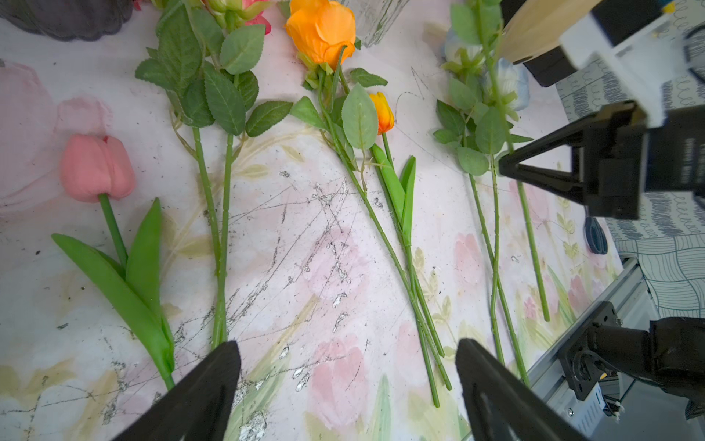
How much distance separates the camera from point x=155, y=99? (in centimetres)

Close to 21 centimetres.

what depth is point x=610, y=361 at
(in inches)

Estimated at 15 inches.

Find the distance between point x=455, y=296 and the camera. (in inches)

The camera is 12 inches from point x=455, y=296.

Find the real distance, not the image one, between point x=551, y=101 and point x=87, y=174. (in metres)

I'd say 0.76 metres.

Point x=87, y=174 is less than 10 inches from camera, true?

Yes.

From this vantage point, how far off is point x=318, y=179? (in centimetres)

The depth is 26 centimetres.

